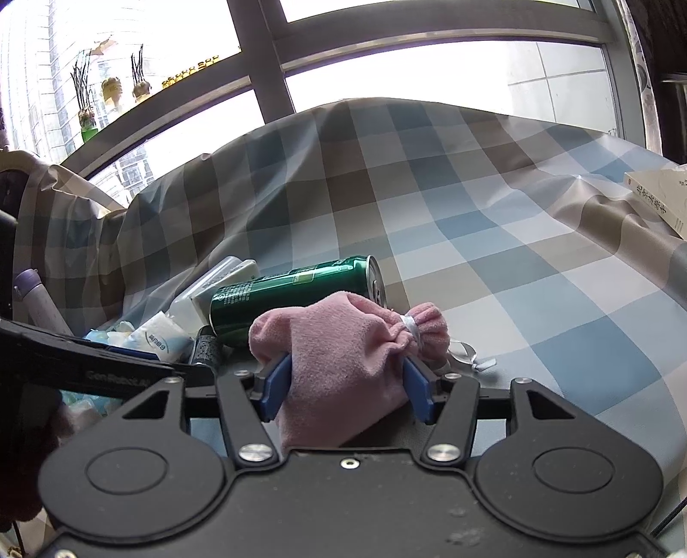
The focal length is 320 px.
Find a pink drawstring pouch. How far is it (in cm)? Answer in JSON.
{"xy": [347, 345], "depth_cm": 12.4}
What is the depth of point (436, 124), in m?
0.46
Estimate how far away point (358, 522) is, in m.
0.04
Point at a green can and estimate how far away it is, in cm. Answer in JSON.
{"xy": [237, 304], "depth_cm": 24.0}
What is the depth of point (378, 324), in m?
0.13
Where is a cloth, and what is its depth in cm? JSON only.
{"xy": [511, 223], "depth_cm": 31.4}
